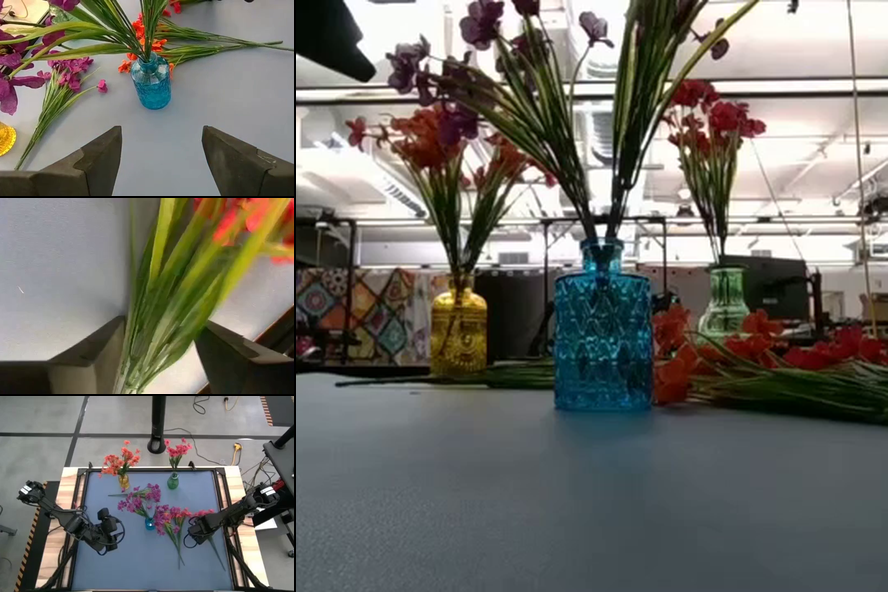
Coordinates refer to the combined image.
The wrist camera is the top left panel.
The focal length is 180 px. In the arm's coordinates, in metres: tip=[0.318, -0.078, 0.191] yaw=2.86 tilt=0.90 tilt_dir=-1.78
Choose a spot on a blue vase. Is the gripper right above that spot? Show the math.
Blue vase: at (151, 83)
Going straight down, the gripper lands at: (166, 180)
Gap right in the image ≈ -0.015 m
Gap up in the image ≈ 0.126 m
Image right, in the arm's axes = (cos(yaw), sin(yaw)) = (cos(2.86), sin(2.86)) = (-0.961, 0.278)
Image up, in the arm's axes = (-sin(yaw), cos(yaw)) = (-0.278, -0.961)
Move = gap right * image right + gap up * image up = -0.015 * (-0.961, 0.278) + 0.126 * (-0.278, -0.961) = (-0.021, -0.125) m
New position = tip + move = (0.318, -0.078) + (-0.021, -0.125) = (0.297, -0.203) m
Distance to move = sqrt((-0.021)^2 + (-0.125)^2) = 0.127 m
Lined up (within 0.02 m)? 0.127 >= 0.02, so no
